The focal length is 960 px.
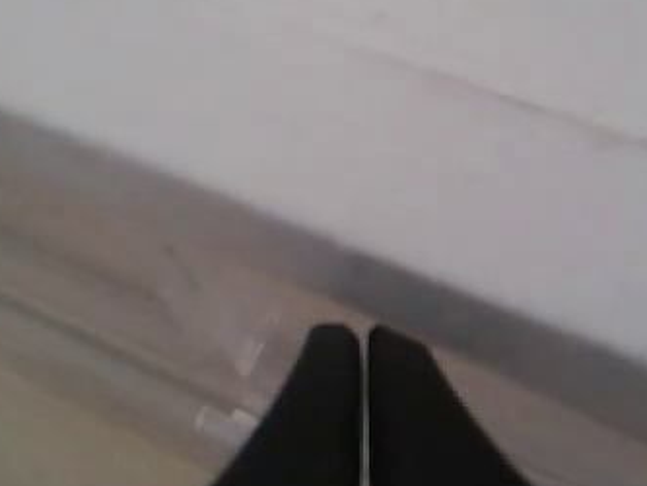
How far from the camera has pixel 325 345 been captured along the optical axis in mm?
110

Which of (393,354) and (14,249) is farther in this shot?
(14,249)

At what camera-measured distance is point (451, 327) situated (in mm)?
85

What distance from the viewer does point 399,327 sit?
0.090 meters

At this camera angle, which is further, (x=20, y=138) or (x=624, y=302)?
(x=20, y=138)

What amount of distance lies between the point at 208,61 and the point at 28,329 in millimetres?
184

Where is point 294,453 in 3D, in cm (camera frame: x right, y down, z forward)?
(-0.2, 1.8, 8.8)

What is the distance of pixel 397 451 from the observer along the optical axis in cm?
8.9

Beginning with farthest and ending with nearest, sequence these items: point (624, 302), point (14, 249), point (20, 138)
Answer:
1. point (14, 249)
2. point (20, 138)
3. point (624, 302)

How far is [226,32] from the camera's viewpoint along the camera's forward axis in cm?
9.3

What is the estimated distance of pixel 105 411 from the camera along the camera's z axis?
0.329m

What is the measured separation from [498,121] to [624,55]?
0.014 m

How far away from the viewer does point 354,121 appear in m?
0.087

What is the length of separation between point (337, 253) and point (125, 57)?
0.030m

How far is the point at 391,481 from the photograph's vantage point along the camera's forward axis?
88 mm

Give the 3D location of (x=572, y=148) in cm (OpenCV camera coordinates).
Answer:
(2.2, -0.8, 8.3)

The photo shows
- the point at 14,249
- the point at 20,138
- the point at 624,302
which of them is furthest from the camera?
the point at 14,249

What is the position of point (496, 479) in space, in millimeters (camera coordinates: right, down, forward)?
(15, 20, 83)

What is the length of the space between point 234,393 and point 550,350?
12.2 cm

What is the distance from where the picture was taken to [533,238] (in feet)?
0.261

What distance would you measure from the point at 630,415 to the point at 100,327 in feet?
0.511
